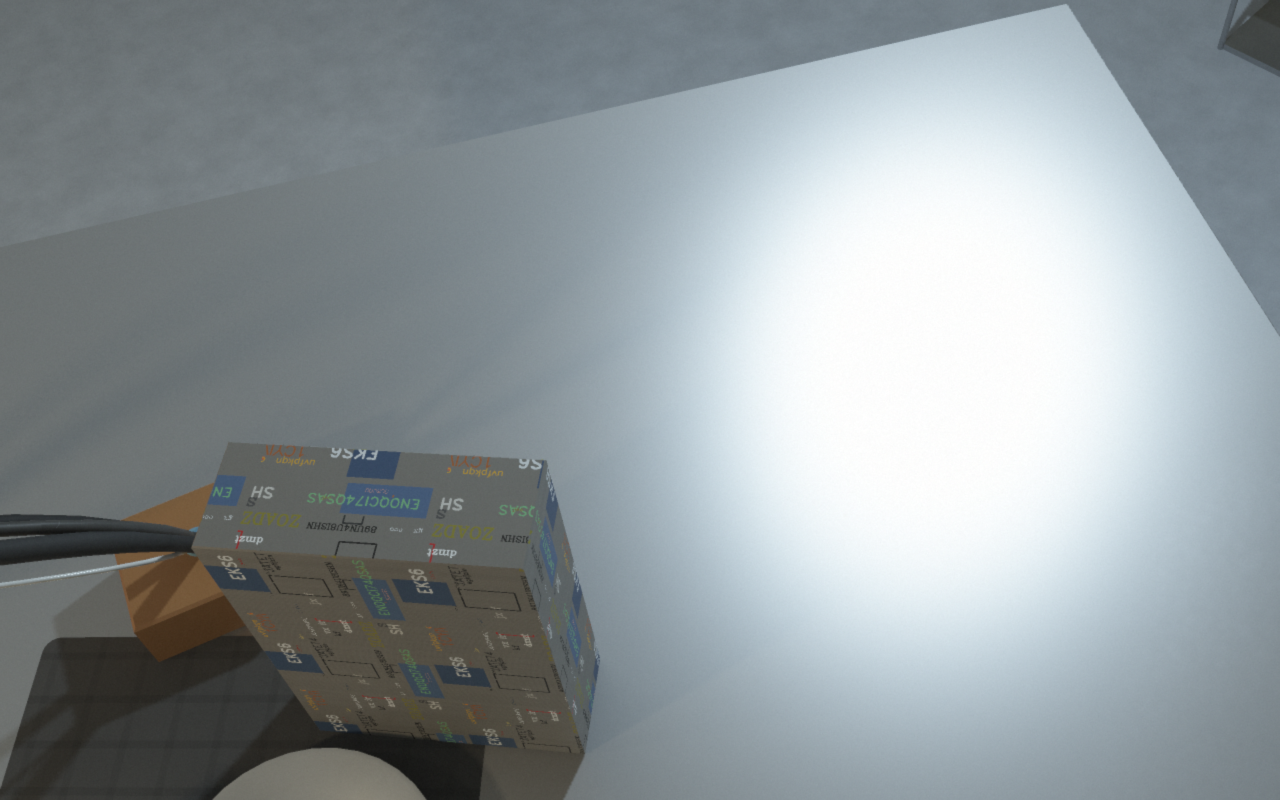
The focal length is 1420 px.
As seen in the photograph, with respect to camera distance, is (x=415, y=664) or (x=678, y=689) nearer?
(x=415, y=664)

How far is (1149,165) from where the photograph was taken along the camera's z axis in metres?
1.069

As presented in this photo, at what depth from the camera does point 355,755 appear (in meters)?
0.833

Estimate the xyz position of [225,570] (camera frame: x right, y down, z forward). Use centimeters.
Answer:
(-20.4, 8.4, 69.9)

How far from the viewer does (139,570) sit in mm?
891

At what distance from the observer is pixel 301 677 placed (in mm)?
799

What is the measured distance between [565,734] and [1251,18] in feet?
6.593

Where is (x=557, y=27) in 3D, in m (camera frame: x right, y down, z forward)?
(-0.145, -0.655, 2.496)

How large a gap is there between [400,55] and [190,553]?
175.3 cm

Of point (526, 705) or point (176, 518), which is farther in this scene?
point (176, 518)

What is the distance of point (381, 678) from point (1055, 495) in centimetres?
43.9

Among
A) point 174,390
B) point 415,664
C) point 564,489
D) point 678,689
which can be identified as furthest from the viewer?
point 174,390

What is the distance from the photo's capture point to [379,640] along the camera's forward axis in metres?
0.743

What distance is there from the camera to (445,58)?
2.476 m

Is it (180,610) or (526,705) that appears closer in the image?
(526,705)

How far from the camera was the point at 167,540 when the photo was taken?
819mm

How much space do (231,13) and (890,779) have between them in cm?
220.6

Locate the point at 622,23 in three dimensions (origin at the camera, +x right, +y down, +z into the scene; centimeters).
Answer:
(-3.1, -65.9, 248.5)

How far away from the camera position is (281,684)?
2.905 feet

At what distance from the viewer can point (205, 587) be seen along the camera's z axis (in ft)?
2.884

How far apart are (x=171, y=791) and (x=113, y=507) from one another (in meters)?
0.219

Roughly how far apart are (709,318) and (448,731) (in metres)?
0.354

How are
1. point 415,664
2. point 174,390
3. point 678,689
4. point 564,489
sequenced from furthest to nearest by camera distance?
point 174,390 > point 564,489 > point 678,689 > point 415,664
